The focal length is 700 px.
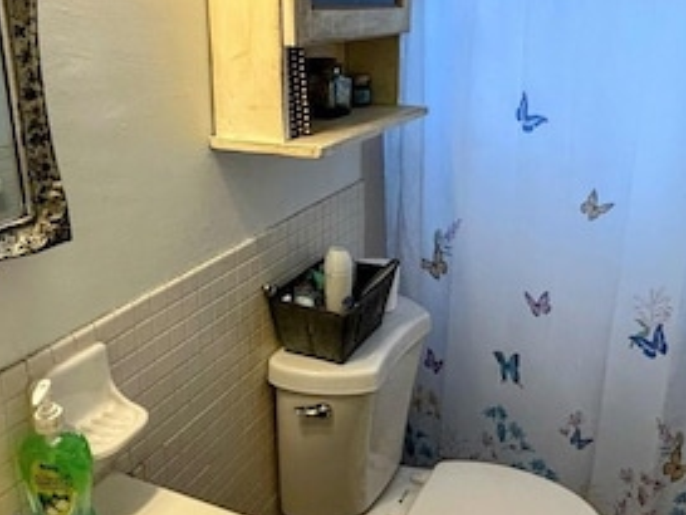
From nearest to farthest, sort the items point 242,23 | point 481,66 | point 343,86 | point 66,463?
point 66,463, point 242,23, point 343,86, point 481,66

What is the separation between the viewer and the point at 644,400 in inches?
66.2

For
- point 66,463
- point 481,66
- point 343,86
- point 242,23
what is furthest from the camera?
point 481,66

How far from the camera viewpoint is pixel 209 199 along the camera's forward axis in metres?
1.16

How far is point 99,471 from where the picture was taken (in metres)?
1.06

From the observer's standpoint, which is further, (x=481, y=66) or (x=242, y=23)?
(x=481, y=66)

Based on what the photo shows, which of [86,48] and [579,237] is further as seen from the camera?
[579,237]

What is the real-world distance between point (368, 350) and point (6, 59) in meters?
0.86

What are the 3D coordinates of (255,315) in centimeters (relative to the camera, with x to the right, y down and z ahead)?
(-16, 10, 132)

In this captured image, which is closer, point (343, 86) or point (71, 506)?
point (71, 506)

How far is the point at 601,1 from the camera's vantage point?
4.76 ft

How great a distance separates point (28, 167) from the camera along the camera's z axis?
82 centimetres

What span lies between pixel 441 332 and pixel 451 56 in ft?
2.40

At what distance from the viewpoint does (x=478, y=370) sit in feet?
6.15

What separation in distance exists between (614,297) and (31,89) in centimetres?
134

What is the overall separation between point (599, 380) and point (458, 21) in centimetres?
95

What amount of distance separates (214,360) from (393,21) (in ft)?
2.32

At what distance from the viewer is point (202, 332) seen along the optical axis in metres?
1.19

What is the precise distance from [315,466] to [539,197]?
80cm

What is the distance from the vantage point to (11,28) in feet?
2.53

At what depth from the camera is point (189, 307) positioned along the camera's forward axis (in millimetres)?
1151

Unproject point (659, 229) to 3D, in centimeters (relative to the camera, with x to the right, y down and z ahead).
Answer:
(72, -7, 153)

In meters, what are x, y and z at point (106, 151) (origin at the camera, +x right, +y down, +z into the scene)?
(-0.32, -0.15, 0.95)
